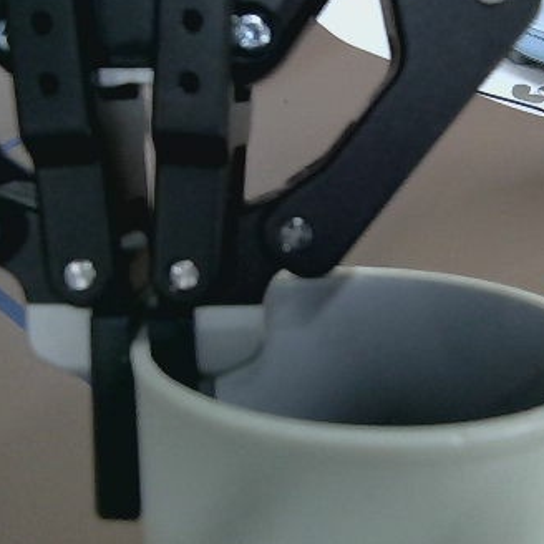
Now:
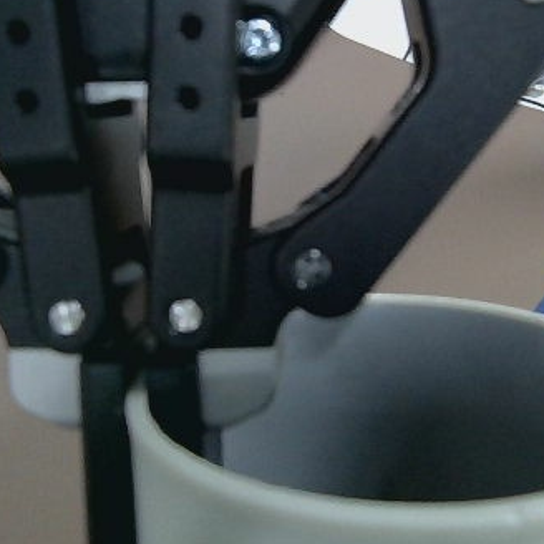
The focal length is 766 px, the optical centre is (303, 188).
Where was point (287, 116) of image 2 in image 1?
[291, 123]
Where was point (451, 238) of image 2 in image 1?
[455, 244]
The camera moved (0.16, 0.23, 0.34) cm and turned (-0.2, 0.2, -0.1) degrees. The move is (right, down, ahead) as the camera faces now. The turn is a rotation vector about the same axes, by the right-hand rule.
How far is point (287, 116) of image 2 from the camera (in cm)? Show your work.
Same point in image 1: (291, 123)
Lens distortion: small
Without the rotation = (291, 123) rotated by (0.2, -0.2, 0.1) degrees = (288, 120)
Shift in y = 120 − 116 = 4 px, too small to triangulate
Depth ≈ 61.9 cm
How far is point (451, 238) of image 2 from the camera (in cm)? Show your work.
Same point in image 1: (455, 244)
Lens distortion: small
Without the rotation = (455, 244) rotated by (0.2, -0.2, 0.1) degrees = (452, 242)
Shift in y = 242 − 238 = 4 px, too small to triangulate
Depth ≈ 51.0 cm
